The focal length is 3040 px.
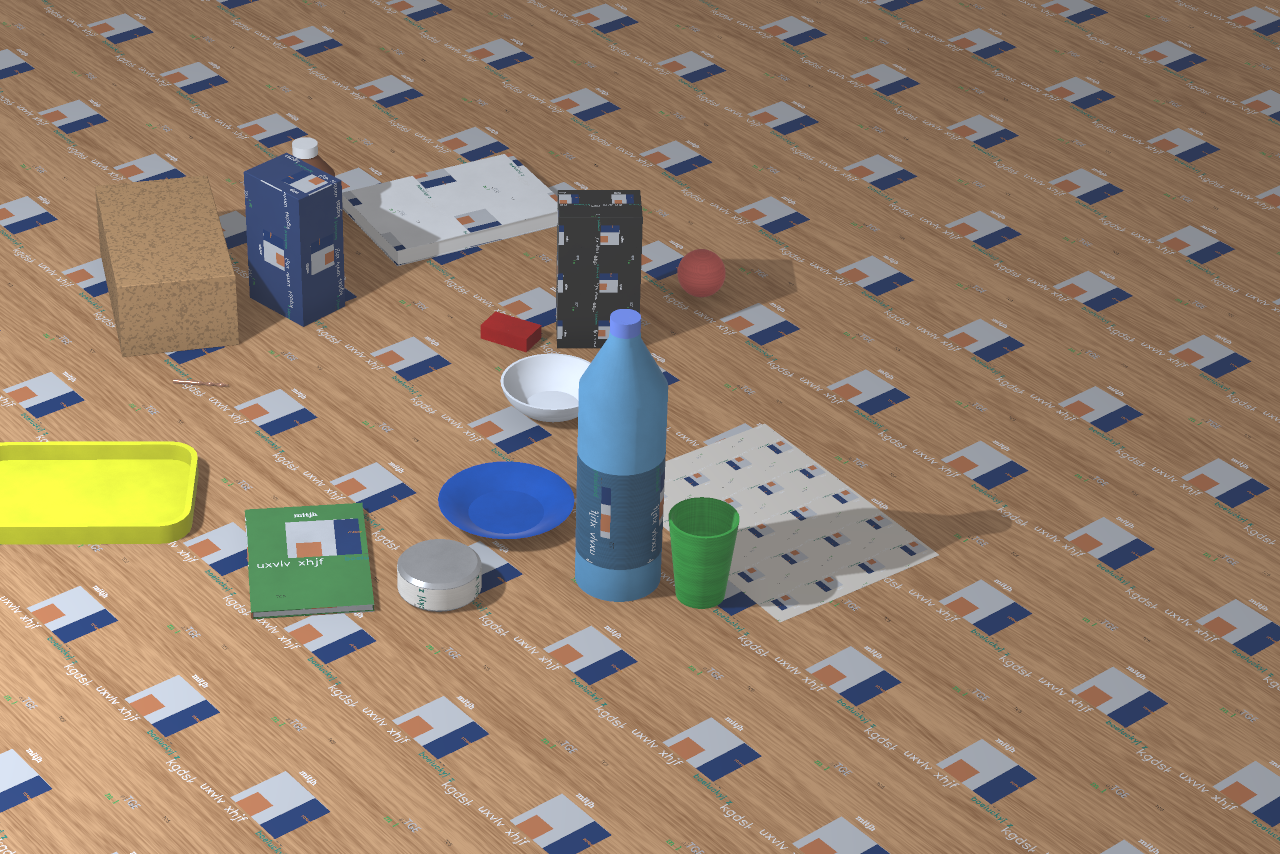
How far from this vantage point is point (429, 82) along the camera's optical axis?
402.1cm

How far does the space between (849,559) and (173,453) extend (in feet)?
2.405

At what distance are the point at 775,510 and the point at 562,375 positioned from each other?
0.327 meters

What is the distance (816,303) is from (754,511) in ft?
1.442

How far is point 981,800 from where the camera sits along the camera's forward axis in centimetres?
283.1

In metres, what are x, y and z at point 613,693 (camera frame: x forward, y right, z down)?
(2.949, -0.026, 0.259)

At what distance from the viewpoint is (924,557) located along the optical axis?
315.2cm

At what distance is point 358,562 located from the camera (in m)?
3.101

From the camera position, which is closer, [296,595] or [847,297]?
[296,595]

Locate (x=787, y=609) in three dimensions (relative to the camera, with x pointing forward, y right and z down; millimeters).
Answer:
(3070, 149, 185)

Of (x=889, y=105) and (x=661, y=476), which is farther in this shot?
(x=889, y=105)

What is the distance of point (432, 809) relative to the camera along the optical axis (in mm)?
2798

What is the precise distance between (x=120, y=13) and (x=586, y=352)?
1070 mm

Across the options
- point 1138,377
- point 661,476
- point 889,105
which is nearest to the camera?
point 661,476

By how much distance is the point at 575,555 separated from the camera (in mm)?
3091

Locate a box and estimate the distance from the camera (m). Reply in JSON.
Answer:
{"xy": [295, 239], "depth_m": 3.438}

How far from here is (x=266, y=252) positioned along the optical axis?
348.7 centimetres

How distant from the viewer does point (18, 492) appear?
10.494ft
